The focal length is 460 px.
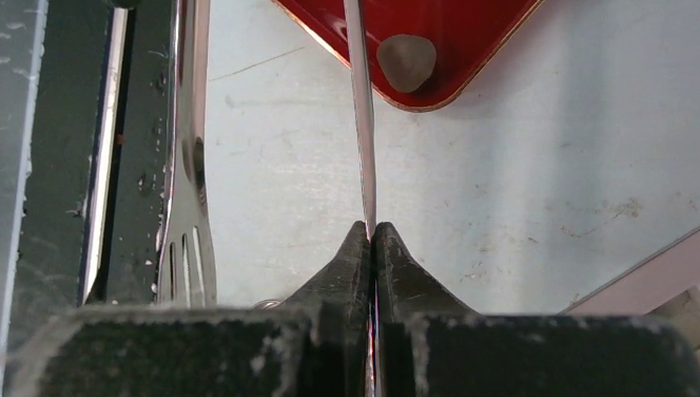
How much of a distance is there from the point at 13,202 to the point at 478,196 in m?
0.34

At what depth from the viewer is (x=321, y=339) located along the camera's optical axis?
42 mm

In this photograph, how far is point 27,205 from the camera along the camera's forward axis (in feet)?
1.14

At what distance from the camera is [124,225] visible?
324 millimetres

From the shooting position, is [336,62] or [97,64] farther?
[97,64]

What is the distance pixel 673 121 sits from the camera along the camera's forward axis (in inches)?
8.89

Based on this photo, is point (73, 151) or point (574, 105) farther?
point (73, 151)

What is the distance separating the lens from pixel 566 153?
24.2 cm

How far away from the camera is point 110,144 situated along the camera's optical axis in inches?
12.95

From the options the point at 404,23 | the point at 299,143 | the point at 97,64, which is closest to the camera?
the point at 404,23

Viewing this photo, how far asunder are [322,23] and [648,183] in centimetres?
20.9

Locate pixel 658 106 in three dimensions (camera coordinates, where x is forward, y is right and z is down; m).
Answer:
(0.228, 0.163, -0.049)

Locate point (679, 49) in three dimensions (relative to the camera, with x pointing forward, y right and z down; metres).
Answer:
(0.225, 0.174, -0.079)

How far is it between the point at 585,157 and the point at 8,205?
1.313 feet

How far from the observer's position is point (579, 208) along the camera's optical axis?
0.24 m

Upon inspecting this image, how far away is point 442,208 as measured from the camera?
0.26 meters

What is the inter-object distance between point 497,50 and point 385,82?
6.3 cm

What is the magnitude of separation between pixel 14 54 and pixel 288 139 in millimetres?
238

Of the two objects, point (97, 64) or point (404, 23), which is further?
point (97, 64)

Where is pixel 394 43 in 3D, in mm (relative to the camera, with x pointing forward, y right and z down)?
(247, 25, -86)

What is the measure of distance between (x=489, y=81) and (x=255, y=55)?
0.15m

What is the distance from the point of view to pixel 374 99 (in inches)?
10.79

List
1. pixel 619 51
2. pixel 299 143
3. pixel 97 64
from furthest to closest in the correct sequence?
pixel 97 64, pixel 299 143, pixel 619 51
